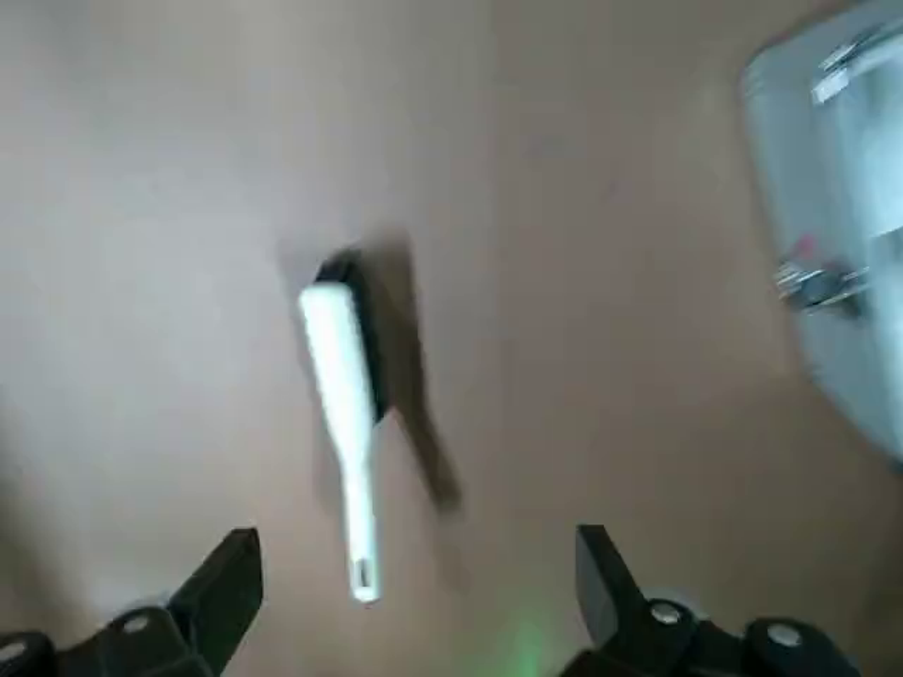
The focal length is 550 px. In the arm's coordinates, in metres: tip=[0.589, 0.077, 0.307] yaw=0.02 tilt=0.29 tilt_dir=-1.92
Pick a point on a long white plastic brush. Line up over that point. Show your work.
Long white plastic brush: pixel (333, 303)
Going straight down, the gripper lands at: (483, 266)
Offset right in the picture: about -0.110 m
Offset up in the picture: about -0.020 m
Picture right, in the arm's axes = (cos(yaw), sin(yaw)) = (cos(0.02), sin(0.02)) = (1.000, 0.020)
Picture up, in the arm's axes = (-sin(yaw), cos(yaw)) = (-0.020, 1.000)
Move = offset right * picture right + offset up * picture up = -0.110 * (1.000, 0.020) + (-0.020) * (-0.020, 1.000) = (-0.110, -0.022) m
New position = tip + move = (0.589, 0.077) + (-0.110, -0.022) = (0.479, 0.055) m
Distance to move = sqrt((-0.110)^2 + (-0.022)^2) = 0.112 m
Lined up to begin with (within 0.02 m)? 0.112 >= 0.02, so no
